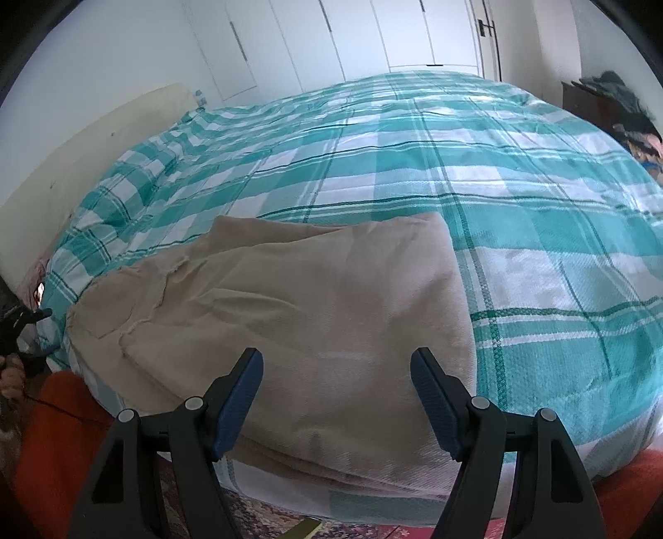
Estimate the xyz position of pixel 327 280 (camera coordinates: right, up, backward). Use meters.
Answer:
(-0.006, 0.003, -0.170)

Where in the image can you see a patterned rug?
[269, 518]

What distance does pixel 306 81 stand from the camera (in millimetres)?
1662

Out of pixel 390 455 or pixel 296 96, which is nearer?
pixel 390 455

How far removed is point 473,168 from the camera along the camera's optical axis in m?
0.287

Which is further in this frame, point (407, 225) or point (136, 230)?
point (136, 230)

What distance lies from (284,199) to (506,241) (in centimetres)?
29.2

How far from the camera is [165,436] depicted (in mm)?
56

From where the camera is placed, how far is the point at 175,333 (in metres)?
0.190

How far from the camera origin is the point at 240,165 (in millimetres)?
531

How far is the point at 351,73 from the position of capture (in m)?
1.578

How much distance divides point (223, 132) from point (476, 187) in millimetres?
1183

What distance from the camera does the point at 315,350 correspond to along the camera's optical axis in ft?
0.465

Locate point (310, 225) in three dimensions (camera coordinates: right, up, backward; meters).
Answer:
(-0.025, 0.060, -0.253)

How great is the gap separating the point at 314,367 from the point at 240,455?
0.071 metres

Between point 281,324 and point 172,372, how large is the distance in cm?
9.7

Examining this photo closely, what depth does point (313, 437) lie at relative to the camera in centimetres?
10.6

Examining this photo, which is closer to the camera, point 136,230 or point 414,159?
point 414,159
